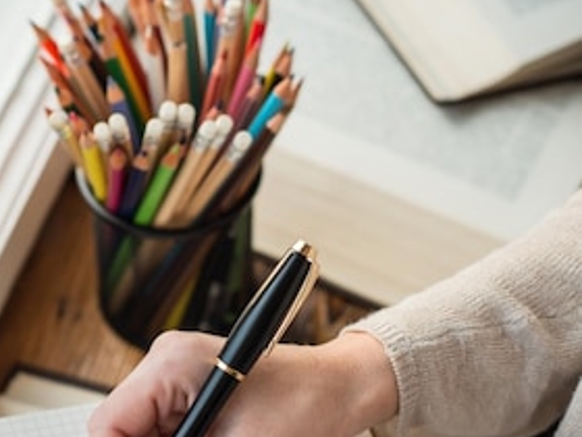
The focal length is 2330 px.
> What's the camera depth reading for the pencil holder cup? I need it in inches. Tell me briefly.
It's roughly 38.1in from the lens.
